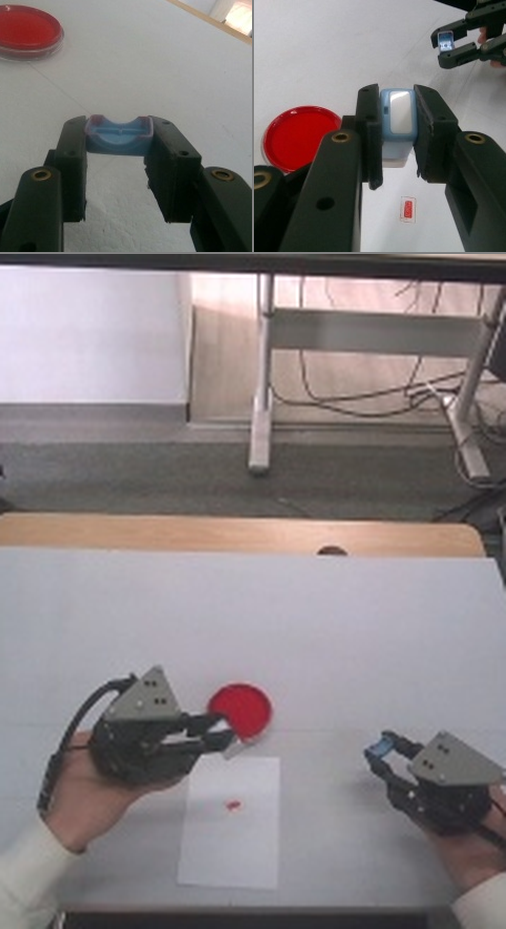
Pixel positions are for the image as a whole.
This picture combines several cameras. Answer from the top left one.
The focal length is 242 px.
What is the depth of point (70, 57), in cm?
23.1
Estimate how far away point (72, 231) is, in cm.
12.6
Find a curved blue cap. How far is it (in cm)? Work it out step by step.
Location: (119, 134)
Edge pixels: (85, 134), (152, 137)
Size in the image = √((152 - 85)² + (137 - 134)²) = 67 px
True size ≈ 2.2 cm
Depth = focal length · true size / size in the image = 242 · 2.2 / 67 = 7.9 cm
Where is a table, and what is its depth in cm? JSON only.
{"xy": [193, 73], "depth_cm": 26.1}
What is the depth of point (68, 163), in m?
0.064
